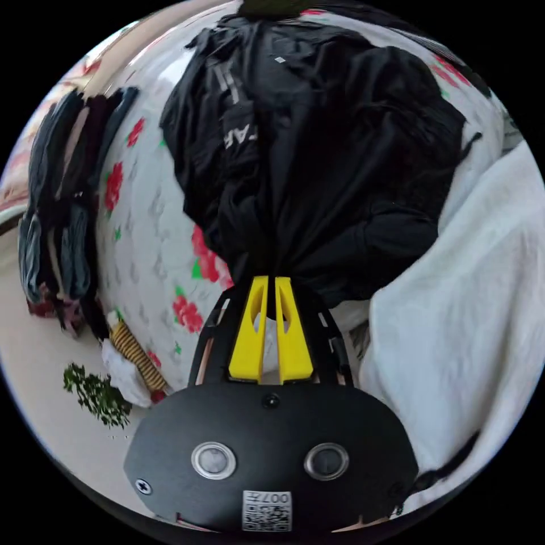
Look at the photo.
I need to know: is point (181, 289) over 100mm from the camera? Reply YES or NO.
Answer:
YES
